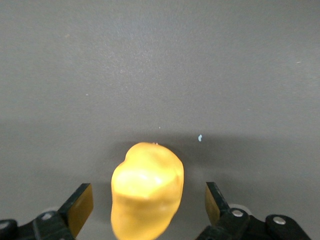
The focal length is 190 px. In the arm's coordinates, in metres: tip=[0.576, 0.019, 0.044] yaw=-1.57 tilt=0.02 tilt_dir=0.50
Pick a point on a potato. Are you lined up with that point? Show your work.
Potato: at (148, 194)
Spot straight below the gripper: (149, 195)
Offset right in the image ~ 0.001 m
Offset up in the image ~ 0.006 m
Image right, in the arm's axes = (cos(yaw), sin(yaw)) = (cos(-1.57), sin(-1.57)) = (0.001, -1.000)
Image up, in the arm's axes = (-sin(yaw), cos(yaw)) = (1.000, 0.001)
Move = offset right * image right + offset up * image up = 0.001 * (0.001, -1.000) + 0.006 * (1.000, 0.001) = (0.006, -0.001) m
Target = tip + move = (0.576, 0.019) + (0.006, -0.001) = (0.582, 0.018) m
Length of the move = sqrt(0.006**2 + (-0.001)**2) = 0.006 m
Lined up (within 0.02 m)? 0.006 < 0.02, so yes
